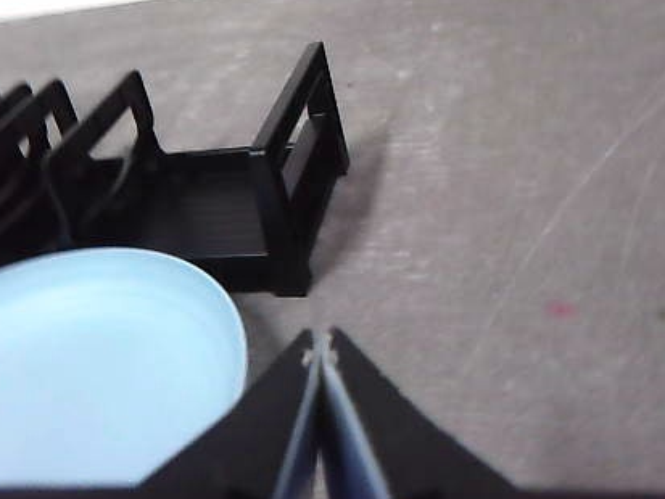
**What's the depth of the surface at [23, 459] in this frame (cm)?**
29.5

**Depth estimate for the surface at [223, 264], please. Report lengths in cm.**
34.8

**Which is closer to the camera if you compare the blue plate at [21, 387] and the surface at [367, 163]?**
blue plate at [21, 387]

